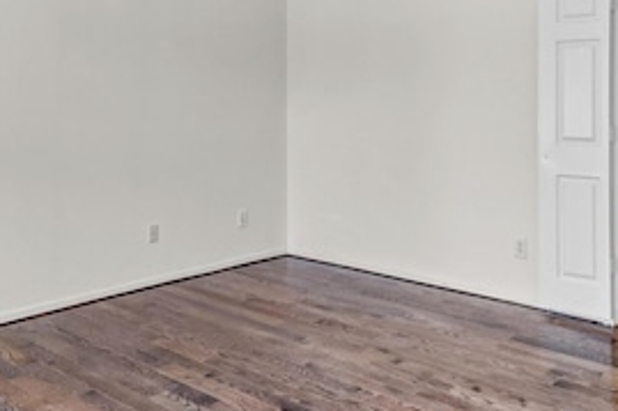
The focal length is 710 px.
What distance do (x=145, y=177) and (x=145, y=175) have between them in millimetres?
16

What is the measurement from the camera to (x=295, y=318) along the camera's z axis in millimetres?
4287

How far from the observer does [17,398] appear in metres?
3.21

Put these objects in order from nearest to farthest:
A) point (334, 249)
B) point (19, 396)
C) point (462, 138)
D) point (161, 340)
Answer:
point (19, 396)
point (161, 340)
point (462, 138)
point (334, 249)

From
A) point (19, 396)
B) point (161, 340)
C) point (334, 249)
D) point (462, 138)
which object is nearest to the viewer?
point (19, 396)

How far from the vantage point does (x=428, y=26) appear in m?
4.71

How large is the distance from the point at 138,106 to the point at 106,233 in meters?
0.87

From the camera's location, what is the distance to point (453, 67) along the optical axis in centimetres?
461

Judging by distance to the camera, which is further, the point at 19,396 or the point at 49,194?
the point at 49,194

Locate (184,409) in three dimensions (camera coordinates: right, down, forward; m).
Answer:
(-0.52, 0.84, 3.08)

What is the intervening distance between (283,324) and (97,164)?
5.24 ft

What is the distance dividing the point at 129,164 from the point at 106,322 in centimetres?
109

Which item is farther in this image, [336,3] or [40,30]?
[336,3]

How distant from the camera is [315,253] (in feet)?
18.7

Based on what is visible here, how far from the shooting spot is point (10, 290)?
4.23 m

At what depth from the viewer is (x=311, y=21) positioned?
5.48m

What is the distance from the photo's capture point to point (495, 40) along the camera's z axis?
4384mm

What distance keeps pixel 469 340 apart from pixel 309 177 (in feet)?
7.27

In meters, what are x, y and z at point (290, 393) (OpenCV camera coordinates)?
(-0.08, 0.82, 3.23)

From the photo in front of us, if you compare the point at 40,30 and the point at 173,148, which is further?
the point at 173,148

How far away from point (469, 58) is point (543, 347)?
185cm

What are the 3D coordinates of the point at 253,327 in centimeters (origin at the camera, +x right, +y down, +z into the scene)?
(-32, 68, 413)

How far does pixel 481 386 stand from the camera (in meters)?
3.29
